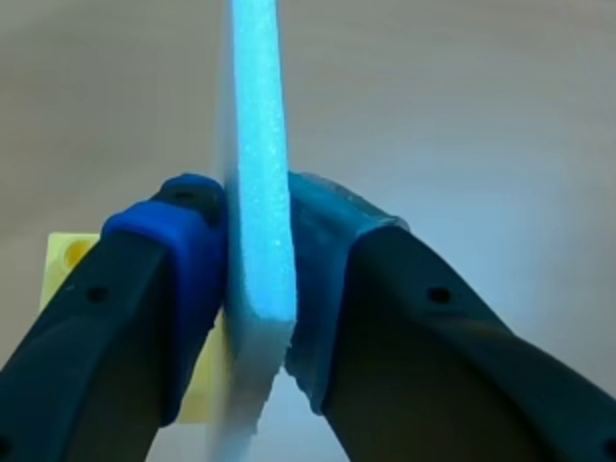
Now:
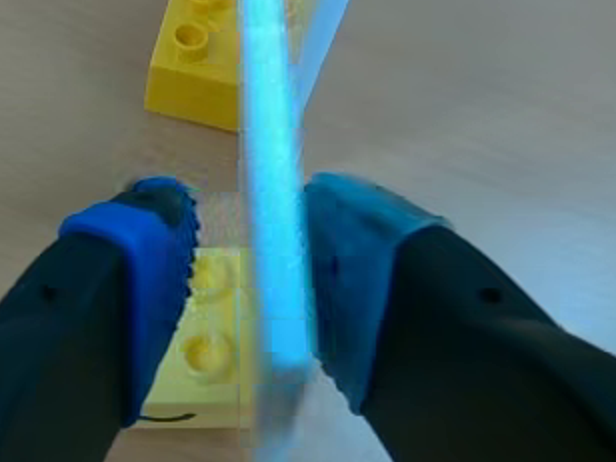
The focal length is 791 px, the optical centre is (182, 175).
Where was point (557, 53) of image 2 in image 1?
[164, 100]
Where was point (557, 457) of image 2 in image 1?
on the gripper
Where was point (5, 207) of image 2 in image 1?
out of view
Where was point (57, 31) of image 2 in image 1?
out of view
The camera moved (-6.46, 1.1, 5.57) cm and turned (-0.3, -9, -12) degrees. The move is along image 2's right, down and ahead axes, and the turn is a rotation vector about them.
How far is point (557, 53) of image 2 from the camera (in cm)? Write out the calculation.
Match in image 1: (164, 100)
Lens distortion: small
With the camera's turn undone = (164, 100) rotated by (0.3, 9, 12) degrees = (305, 106)
Parallax in x = 305 - 557 = -252 px
Pixels from centre = 305 - 182 = 123 px
Depth = (focal length * move right - pixels from centre * move ahead) / parallax = (791 * (-6.46) - 123 * 5.57) / (-252) = (-5109.86 - 685.11) / (-252) = -5794.97 / (-252) = 23.0 cm
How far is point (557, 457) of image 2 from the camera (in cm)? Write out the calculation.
Match in image 1: it moves with the camera, so can't triangulate
Estimated depth: about 8.2 cm
